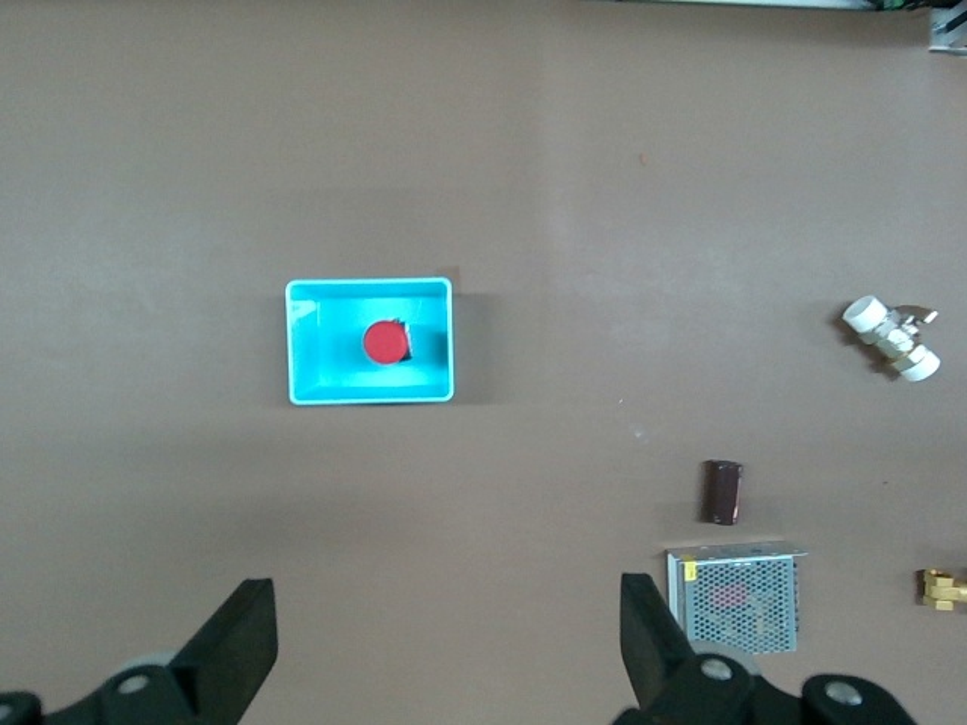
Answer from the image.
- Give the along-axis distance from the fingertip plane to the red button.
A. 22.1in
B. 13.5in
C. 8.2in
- B
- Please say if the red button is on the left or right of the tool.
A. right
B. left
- B
